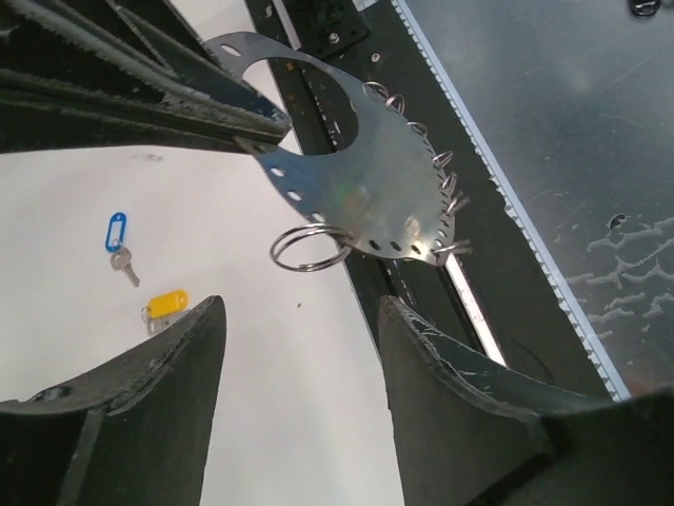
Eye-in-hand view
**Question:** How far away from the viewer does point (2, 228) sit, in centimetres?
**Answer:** 55.7 cm

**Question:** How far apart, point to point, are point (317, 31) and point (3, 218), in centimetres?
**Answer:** 46.6 cm

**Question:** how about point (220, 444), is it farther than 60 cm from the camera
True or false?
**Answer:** False

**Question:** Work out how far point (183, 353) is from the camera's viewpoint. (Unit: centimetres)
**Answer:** 9.5 cm

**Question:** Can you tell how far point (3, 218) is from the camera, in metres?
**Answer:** 0.561 m

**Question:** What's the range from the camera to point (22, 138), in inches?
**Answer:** 3.9 in

